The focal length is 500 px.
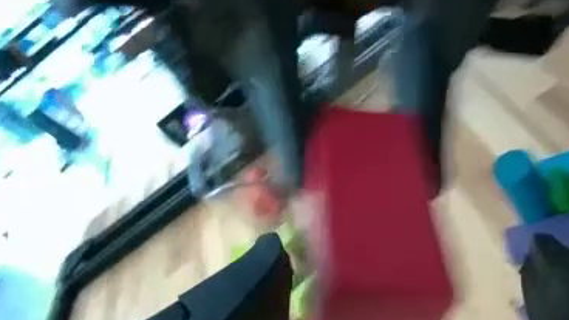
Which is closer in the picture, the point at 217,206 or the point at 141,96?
the point at 217,206

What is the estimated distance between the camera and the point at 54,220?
12.297 ft

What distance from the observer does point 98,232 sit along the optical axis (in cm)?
82.4

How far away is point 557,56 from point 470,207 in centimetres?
18.0

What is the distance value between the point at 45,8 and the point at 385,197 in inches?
159.11

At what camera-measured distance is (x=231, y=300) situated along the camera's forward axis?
0.075m

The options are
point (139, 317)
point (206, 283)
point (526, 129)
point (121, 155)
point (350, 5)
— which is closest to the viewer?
point (206, 283)

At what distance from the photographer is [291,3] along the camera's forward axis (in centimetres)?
14.1

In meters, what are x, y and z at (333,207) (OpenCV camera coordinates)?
(0.011, 0.010, 0.108)

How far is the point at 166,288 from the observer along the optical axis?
626 mm

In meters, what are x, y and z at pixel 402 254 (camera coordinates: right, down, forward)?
(0.024, 0.019, 0.101)

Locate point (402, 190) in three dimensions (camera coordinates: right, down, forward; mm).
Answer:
(28, 7, 114)

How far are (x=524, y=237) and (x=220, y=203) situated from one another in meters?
0.431

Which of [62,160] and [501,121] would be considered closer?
[501,121]

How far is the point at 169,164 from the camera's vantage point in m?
0.848

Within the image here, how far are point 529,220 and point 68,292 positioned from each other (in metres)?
0.663

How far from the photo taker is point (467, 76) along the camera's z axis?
512 millimetres

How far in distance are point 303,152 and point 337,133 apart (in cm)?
1.0

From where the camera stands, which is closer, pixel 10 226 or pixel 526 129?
pixel 526 129

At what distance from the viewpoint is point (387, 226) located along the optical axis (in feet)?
0.347

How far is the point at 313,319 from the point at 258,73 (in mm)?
71

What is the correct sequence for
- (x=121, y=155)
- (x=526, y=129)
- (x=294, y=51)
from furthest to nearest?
(x=121, y=155)
(x=526, y=129)
(x=294, y=51)

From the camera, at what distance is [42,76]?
12.717 feet
